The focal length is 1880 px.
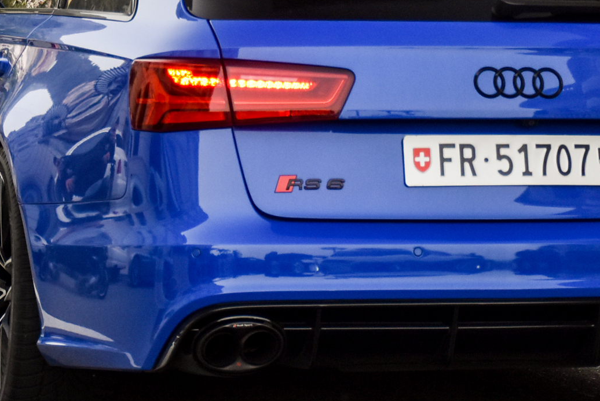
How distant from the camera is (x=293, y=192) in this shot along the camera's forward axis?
13.6 ft

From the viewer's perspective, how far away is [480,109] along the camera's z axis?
4.20 metres

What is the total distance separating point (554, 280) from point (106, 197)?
3.39 ft

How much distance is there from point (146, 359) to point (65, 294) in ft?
1.18

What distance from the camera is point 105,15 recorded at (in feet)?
15.1

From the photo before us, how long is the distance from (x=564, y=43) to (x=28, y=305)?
147 centimetres

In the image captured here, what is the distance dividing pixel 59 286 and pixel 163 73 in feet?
2.10

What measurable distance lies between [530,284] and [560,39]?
58 centimetres

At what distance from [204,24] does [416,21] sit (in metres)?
0.49

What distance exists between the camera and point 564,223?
427cm

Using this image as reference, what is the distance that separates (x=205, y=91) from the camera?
13.7 feet

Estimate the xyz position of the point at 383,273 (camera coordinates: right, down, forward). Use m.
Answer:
(0.18, 0.16, 4.14)

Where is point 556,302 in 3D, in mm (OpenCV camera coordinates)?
(575, 229, 4241)

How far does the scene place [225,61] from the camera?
4.17m

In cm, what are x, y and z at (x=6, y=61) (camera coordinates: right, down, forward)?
(-80, -38, 513)

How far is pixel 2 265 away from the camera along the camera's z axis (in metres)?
4.93

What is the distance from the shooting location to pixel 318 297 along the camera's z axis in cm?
413

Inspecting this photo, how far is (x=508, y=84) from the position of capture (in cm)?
424
